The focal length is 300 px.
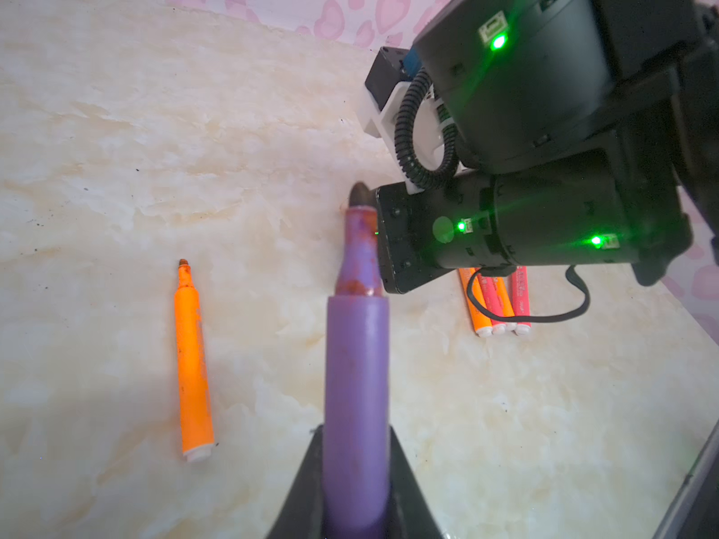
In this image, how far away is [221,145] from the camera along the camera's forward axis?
298 millimetres

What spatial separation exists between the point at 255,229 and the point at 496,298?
244 millimetres

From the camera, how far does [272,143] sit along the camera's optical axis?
0.327 metres

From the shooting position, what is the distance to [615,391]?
0.329 metres

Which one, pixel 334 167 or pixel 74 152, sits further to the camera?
pixel 334 167

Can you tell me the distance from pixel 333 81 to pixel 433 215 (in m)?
0.365

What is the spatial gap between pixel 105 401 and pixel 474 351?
0.275 meters

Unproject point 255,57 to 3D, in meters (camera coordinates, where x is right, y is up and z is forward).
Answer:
(-0.141, 0.268, 0.404)

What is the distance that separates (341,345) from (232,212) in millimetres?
235

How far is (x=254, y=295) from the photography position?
0.230 meters

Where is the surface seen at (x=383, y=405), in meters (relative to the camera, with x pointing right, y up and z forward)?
(0.005, -0.027, 0.064)

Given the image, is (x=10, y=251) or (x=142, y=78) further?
(x=142, y=78)

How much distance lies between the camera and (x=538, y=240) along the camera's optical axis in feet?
0.463

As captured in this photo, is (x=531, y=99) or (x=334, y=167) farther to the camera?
(x=334, y=167)

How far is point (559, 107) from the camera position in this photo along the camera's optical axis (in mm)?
103

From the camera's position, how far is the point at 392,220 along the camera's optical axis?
0.188 m

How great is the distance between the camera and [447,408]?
9.56 inches

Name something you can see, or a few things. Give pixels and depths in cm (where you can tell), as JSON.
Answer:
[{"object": "purple pen", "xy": [356, 373]}, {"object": "orange pen", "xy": [193, 360], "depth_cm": 18.0}]
